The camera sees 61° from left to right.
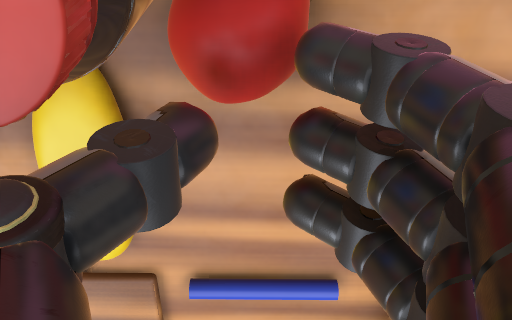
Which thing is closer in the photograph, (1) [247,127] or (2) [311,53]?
(2) [311,53]

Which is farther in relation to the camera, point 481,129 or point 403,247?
point 403,247

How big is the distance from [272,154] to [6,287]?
0.175 metres

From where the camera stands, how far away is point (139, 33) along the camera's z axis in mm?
205

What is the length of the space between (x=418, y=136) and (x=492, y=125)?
0.022 metres

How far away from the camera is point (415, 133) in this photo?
10.9cm

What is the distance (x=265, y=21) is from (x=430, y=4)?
0.093 meters

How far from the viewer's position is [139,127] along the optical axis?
13.4 centimetres

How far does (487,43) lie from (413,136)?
13.2 centimetres

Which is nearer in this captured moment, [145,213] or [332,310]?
[145,213]

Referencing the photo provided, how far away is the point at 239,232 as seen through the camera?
0.908ft

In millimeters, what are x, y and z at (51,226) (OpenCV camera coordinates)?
(-46, 15, 97)

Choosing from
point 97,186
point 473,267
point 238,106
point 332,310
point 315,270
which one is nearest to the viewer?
point 473,267

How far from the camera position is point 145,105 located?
22.6cm

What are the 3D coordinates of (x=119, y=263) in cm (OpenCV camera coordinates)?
(-9.2, 7.0, 29.2)

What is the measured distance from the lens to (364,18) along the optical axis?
20.2 centimetres

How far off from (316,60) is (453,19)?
4.31 inches

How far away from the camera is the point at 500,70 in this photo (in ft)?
0.712

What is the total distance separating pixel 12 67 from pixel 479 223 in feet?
0.300

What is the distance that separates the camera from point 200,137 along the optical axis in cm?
14.2

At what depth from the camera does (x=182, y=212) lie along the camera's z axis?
10.52 inches

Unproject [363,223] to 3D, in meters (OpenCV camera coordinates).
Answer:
(0.037, 0.022, 0.149)

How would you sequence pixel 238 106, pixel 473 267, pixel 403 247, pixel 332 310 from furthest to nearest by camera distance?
pixel 332 310 → pixel 238 106 → pixel 403 247 → pixel 473 267
